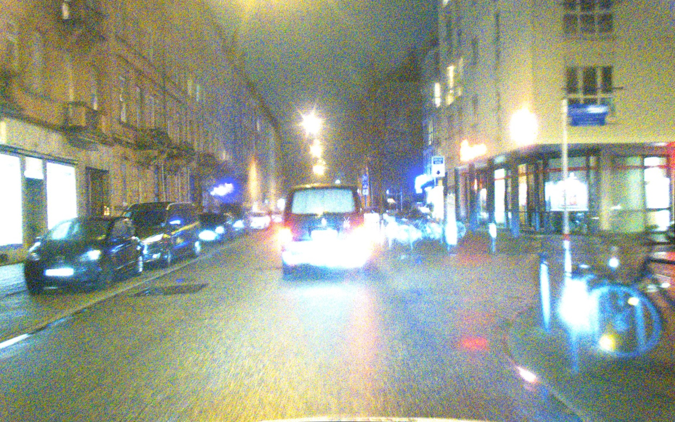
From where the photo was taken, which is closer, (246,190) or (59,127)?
(59,127)

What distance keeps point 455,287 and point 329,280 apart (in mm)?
2586

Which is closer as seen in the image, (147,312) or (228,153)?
(147,312)

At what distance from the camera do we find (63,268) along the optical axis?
36.7 ft

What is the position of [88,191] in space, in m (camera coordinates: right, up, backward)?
(-10.10, 0.62, -22.51)

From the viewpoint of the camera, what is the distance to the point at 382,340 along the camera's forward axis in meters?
6.71

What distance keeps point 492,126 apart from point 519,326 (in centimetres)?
1833

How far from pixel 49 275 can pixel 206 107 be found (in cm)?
3528

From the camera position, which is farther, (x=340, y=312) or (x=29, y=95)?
(x=29, y=95)

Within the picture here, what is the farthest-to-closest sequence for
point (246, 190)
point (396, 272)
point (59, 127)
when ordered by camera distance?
point (246, 190)
point (59, 127)
point (396, 272)

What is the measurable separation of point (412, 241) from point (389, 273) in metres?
10.7

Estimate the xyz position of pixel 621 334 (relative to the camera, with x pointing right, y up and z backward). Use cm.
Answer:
(278, -120, -566)

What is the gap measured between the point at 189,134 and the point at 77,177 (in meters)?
18.4

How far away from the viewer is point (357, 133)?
39842mm

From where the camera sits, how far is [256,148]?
77.1 metres

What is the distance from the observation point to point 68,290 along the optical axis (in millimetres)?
11183

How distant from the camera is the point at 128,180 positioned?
87.6 ft

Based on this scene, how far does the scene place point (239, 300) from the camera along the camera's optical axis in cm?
956

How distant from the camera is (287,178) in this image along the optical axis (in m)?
11.6

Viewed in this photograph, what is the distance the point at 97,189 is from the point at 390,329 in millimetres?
19982

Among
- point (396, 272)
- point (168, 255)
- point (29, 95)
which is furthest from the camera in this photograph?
point (29, 95)

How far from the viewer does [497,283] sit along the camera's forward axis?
10812 mm

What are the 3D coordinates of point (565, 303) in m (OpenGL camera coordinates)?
(2.04, -0.84, -5.20)
